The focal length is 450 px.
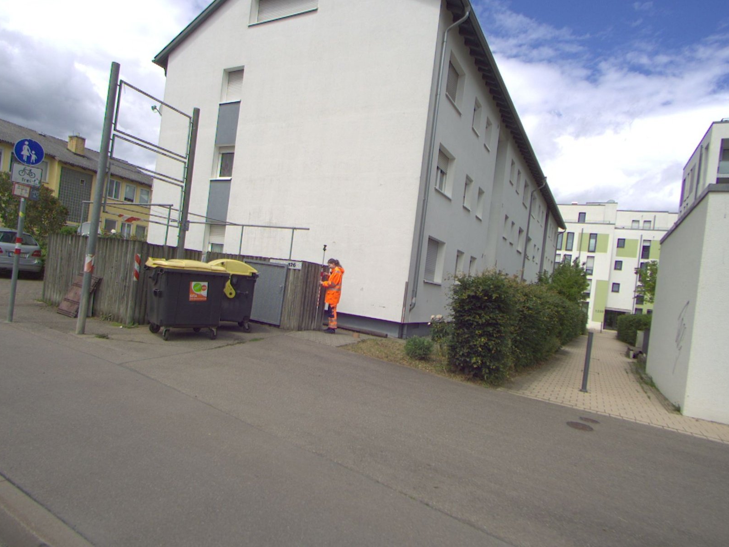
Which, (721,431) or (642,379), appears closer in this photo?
(721,431)

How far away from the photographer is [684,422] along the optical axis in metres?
7.11

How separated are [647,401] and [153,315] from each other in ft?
30.4

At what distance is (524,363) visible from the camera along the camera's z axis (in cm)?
1009

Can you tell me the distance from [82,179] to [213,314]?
34523 mm

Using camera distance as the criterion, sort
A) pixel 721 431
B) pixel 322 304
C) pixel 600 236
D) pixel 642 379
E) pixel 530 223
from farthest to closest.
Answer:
1. pixel 600 236
2. pixel 530 223
3. pixel 642 379
4. pixel 322 304
5. pixel 721 431

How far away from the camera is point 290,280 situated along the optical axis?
10524 millimetres

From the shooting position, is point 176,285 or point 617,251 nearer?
point 176,285

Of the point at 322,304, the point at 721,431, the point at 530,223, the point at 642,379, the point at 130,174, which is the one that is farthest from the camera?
the point at 130,174

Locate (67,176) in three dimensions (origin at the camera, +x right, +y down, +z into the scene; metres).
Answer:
(-23.12, -7.25, 33.90)

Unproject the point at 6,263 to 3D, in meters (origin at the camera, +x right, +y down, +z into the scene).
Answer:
(-11.29, -0.32, 13.57)

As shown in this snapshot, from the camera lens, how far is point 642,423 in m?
6.69

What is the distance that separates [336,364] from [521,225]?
2160 centimetres

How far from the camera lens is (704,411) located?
761 centimetres

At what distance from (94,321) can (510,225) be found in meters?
20.5

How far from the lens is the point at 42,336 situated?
6.69m

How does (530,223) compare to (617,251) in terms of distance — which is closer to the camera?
(530,223)

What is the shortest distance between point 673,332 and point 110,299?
1187 cm

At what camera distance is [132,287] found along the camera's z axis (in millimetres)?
8363

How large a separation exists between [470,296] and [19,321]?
25.7 ft

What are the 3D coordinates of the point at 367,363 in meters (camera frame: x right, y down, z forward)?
(0.04, 1.58, 8.19)

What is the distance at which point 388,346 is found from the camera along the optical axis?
10.1 m

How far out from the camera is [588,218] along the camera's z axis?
63.0 m
